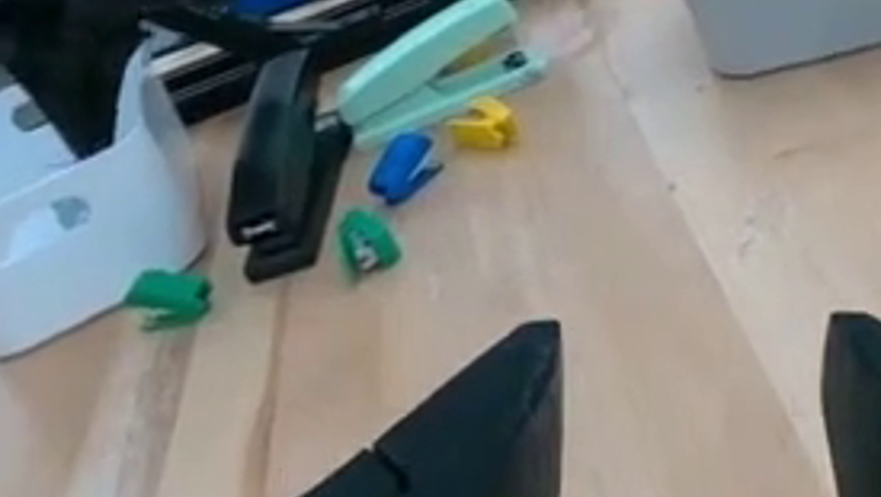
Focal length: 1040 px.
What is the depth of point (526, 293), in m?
0.437
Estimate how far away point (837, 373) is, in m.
0.101
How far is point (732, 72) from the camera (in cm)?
52.7
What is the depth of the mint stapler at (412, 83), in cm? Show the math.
Real size ~ 10.9 cm
Edge pixels: (345, 117), (514, 32)
Apparent size = sqrt((514 - 345)**2 + (117 - 32)**2) = 189 px
Depth = focal length * real size / apparent size = 1040 * 10.9 / 189 = 60.0 cm
